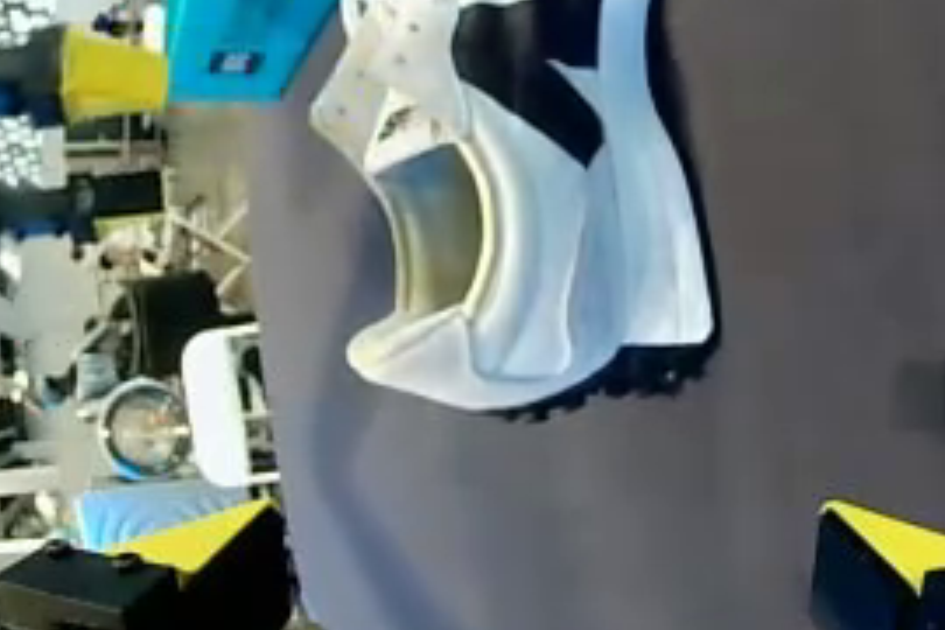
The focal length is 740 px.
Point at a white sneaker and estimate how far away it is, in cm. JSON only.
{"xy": [491, 106], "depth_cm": 24.4}
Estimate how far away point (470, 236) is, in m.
0.27
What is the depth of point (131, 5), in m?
5.88
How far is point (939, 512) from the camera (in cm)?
19.3
